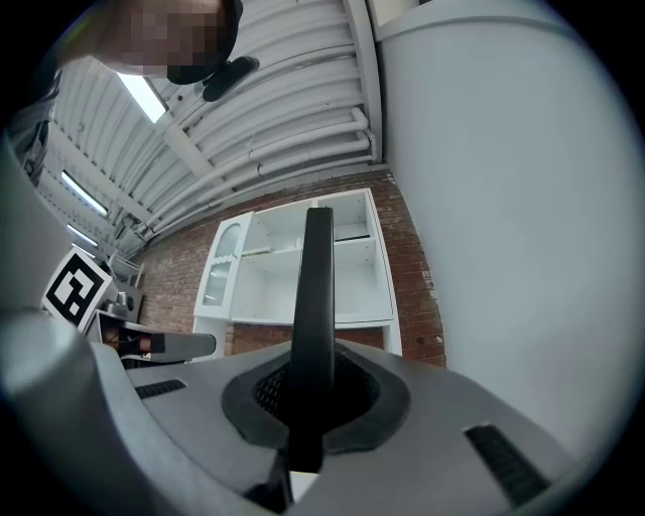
In this image, the depth of the spot at column 251, row 345 is roughly 843 mm.
In this image, the depth of the spot at column 207, row 219 is roughly 1656 mm.
In this image, the depth of the spot at column 347, row 144 is roughly 1055 mm.
